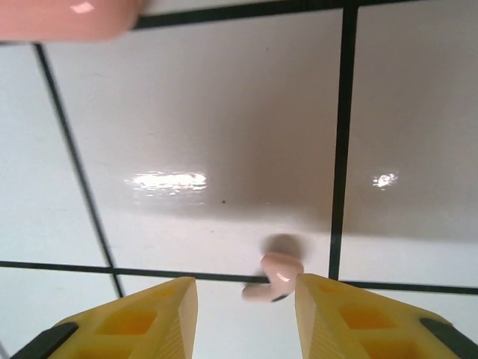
Input: Compute the position of the earbud relative to the camera in centimetres. Axis convention: x right, y down, z forward.
Output: (1.7, 3.3, 11.1)
Input: I'm trying to figure out where the tile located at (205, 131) is compared to the tips of the gripper fingers. Can you give me x, y, z in centimetres? The axes follow the camera: x right, y down, z forward.
Output: (-1.4, -5.2, 0.8)
